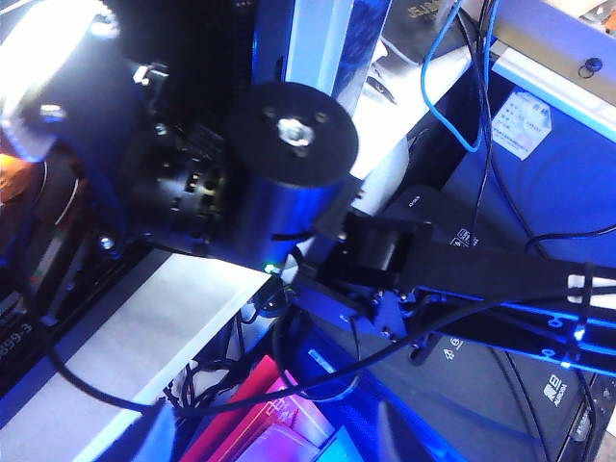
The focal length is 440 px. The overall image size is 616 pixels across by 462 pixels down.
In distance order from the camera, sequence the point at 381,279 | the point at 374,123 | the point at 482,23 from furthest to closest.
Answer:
the point at 482,23 → the point at 374,123 → the point at 381,279

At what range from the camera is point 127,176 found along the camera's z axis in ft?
0.74

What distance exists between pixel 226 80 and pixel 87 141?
13.6 centimetres

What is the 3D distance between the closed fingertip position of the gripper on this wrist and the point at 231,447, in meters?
0.43

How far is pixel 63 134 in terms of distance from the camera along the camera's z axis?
170 mm

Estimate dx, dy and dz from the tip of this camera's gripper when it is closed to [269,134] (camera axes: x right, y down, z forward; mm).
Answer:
(-11, -80, 93)

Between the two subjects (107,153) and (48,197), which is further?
(48,197)

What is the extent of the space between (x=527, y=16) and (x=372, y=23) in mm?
318

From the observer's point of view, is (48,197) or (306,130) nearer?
(306,130)

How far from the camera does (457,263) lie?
0.23m

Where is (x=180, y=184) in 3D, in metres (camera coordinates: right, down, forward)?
(-0.072, -0.026, 0.233)

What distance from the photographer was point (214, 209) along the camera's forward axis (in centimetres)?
23.9

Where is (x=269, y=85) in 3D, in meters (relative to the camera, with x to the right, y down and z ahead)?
(-0.022, -0.067, 0.200)

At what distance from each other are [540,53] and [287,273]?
0.49 metres

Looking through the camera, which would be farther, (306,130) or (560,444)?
(560,444)

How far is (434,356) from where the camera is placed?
61.0cm

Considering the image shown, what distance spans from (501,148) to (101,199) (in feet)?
1.86

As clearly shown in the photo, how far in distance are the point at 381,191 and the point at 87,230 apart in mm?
546

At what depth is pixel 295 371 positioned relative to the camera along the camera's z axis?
751 mm

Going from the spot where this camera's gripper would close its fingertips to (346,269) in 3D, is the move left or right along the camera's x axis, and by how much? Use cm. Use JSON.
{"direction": "right", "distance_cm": 2.6}

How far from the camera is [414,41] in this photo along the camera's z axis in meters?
0.48

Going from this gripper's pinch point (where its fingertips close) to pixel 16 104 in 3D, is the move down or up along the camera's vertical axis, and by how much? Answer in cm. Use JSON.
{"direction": "up", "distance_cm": 8.1}

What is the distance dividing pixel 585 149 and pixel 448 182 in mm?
217

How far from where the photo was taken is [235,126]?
0.19 meters

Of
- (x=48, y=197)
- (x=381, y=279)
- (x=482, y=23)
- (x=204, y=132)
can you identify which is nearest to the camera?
(x=381, y=279)

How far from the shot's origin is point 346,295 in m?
0.24

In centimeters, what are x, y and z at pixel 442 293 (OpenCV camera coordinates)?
(6.5, 3.1, 22.5)
